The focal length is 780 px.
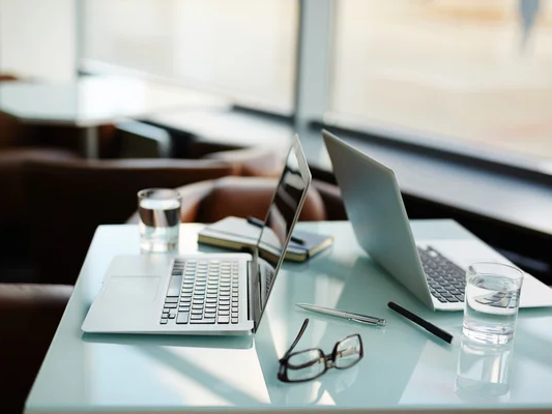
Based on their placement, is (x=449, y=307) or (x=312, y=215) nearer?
(x=449, y=307)

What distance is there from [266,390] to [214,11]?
3.82 meters

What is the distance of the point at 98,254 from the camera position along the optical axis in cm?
164

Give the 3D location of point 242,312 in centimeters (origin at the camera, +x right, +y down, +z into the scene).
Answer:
(-6, 17, 130)

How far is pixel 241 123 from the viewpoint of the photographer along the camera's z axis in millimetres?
3944

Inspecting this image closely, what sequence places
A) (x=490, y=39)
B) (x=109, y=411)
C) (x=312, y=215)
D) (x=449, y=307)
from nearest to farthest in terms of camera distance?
(x=109, y=411) < (x=449, y=307) < (x=312, y=215) < (x=490, y=39)

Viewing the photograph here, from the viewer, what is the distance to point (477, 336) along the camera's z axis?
1.25 metres

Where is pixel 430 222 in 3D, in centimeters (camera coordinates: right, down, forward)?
(39, 4, 200)

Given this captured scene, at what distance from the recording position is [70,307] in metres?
1.33

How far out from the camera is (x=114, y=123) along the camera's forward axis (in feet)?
13.2

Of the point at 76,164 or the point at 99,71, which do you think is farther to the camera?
the point at 99,71

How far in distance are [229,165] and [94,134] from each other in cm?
143

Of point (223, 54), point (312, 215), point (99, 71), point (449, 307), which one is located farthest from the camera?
point (99, 71)

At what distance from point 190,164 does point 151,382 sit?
61.9 inches

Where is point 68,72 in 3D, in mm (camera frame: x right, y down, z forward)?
(-1541, -998, 5826)

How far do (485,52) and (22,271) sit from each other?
7.42 ft

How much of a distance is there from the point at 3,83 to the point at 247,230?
2.81 m

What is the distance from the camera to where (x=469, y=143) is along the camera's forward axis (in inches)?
120

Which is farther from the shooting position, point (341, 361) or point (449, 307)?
point (449, 307)

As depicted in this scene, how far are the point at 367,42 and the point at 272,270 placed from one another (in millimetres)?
2406

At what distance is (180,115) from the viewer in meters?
4.18

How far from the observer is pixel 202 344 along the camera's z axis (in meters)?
1.21

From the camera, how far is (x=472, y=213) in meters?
2.29
